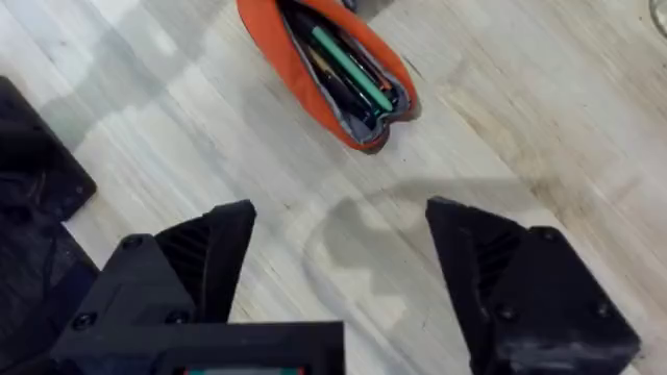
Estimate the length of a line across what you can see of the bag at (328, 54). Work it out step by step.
Real size ≈ 9.5 cm
Endpoints: (292, 91), (362, 21)
Size in pixels = √((362 − 292)² + (91 − 21)²) = 99 px
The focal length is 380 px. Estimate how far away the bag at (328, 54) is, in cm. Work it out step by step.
Distance = focal length × real size ÷ size in pixels = 380 × 9.5 ÷ 99 = 36.5 cm
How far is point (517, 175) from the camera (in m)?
0.403
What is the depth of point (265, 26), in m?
0.374
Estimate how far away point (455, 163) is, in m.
0.412
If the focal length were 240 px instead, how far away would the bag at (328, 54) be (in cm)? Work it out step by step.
Distance = focal length × real size ÷ size in pixels = 240 × 9.5 ÷ 99 = 23.0 cm
